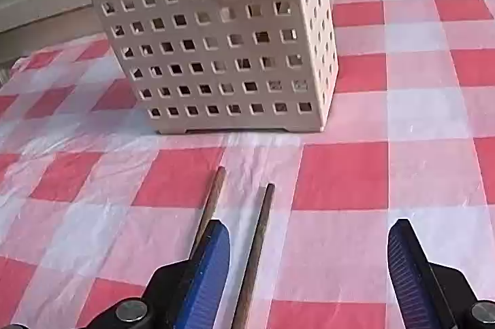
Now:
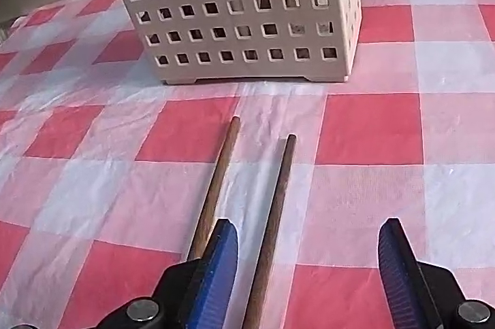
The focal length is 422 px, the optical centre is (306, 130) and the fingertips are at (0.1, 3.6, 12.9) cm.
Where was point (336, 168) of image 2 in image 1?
[311, 213]
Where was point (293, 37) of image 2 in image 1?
[272, 93]
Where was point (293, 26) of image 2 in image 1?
[271, 84]
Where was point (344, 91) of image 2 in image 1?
[320, 141]
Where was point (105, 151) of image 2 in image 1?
[104, 196]
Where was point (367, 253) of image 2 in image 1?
[336, 289]
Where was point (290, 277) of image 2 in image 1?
[267, 310]
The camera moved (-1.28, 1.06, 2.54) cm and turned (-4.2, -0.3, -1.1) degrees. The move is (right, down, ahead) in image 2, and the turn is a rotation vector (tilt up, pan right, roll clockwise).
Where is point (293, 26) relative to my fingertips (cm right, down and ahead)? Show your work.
Same point in image 1: (271, 84)
Lens distortion: small
Without the rotation = (271, 84) rotated by (4.2, 0.3, 1.1) degrees = (274, 52)
Disparity in y = 52 - 26 = 26 px
Pixels from centre = 52 - 130 = -78 px
Depth = (focal length * move down - pixels from centre * move ahead) / disparity = (422 * 1.06 - (-78) * 2.54) / 26 = (447.32 - (-198.12)) / 26 = 645.44 / 26 = 24.8 cm
Right of the camera = (x - centre x) * depth / focal length = (293 - 306) * 24.8 / 422 = -0.8 cm
Down from the camera = (y - centre y) * depth / focal length = (26 - 130) * 24.8 / 422 = -6.1 cm
From the fingertips = (right, down, depth) - fingertips = (-0.8, -6.1, 24.8) - (0.1, 3.6, 12.9) = (-0.9, -9.7, 11.9) cm
Between the fingers? no
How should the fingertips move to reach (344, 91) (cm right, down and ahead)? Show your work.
Same point in image 1: (320, 141)
Lens distortion: small
Without the rotation = (320, 141) rotated by (4.2, 0.3, 1.1) degrees = (322, 110)
Disparity in x = 322 - 344 = -22 px
Pixels from centre = 322 - 306 = 16 px
Depth = (focal length * move right - pixels from centre * move ahead) / disparity = (422 * (-1.28) - 16 * 2.54) / (-22) = (-540.16 - 40.64) / (-22) = -580.8 / (-22) = 26.4 cm
Right of the camera = (x - centre x) * depth / focal length = (344 - 306) * 26.4 / 422 = 2.4 cm
Down from the camera = (y - centre y) * depth / focal length = (91 - 130) * 26.4 / 422 = -2.4 cm
From the fingertips = (right, down, depth) - fingertips = (2.4, -2.4, 26.4) - (0.1, 3.6, 12.9) = (2.3, -6.0, 13.5) cm
Between the fingers? no
